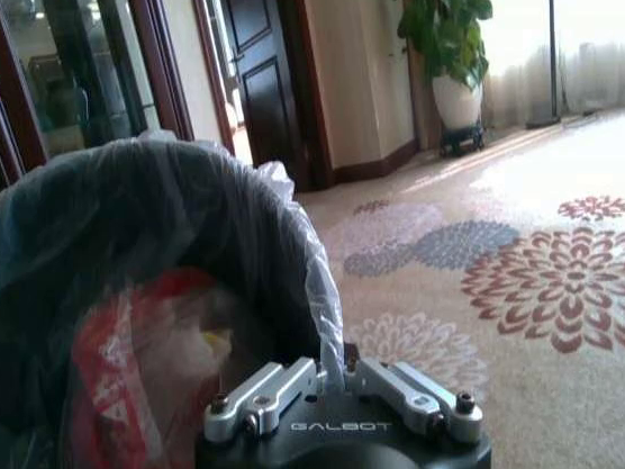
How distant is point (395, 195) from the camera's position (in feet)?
6.849

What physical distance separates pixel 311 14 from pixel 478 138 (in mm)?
1318

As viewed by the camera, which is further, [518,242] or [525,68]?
[525,68]

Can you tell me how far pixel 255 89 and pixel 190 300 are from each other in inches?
116.20

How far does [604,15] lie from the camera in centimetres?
237.1

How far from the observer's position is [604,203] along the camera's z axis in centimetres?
126.8

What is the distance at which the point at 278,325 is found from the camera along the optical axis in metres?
0.233

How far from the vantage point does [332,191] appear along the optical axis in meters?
2.619

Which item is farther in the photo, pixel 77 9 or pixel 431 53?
pixel 431 53

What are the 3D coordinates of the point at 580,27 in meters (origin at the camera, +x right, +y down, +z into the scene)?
(1.810, -1.048, 2.464)

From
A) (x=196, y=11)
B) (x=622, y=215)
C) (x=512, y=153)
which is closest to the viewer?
(x=622, y=215)

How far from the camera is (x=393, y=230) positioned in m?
1.626

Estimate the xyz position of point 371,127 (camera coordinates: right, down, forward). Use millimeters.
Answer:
(410, -558, 2557)

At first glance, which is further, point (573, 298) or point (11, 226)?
point (573, 298)

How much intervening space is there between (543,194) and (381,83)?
1.362 meters

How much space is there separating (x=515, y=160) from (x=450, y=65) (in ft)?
2.003

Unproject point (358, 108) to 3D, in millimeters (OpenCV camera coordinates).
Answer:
(319, -662, 2575)

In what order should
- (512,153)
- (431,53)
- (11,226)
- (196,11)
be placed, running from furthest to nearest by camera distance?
(431,53)
(512,153)
(196,11)
(11,226)

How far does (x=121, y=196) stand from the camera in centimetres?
22.8

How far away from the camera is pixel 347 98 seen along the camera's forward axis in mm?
2600

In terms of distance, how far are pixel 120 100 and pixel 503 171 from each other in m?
1.785

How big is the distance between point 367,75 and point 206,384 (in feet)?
8.120

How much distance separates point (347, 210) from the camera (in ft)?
6.879
